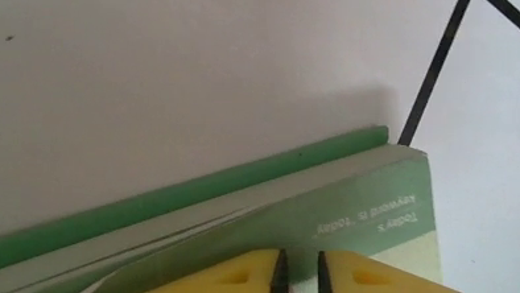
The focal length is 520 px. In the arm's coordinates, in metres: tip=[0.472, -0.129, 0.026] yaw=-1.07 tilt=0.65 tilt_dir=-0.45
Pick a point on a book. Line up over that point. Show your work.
Book: at (353, 190)
Spot straight below the gripper: (297, 272)
Error right in the picture ≈ 0.013 m
Error up in the picture ≈ 0.012 m
Picture right, in the arm's axes = (cos(yaw), sin(yaw)) = (cos(-1.07), sin(-1.07)) = (0.480, -0.877)
Picture up, in the arm's axes = (-sin(yaw), cos(yaw)) = (0.877, 0.480)
Move = error right × picture right + error up × picture up = 0.013 × (0.480, -0.877) + 0.012 × (0.877, 0.480) = (0.017, -0.006) m
Goal = tip + move = (0.472, -0.129) + (0.017, -0.006) = (0.489, -0.135) m
Distance to move = √(0.017² + (-0.006)²) = 0.018 m
Lined up already (within 0.02 m)? 0.018 < 0.02, so yes
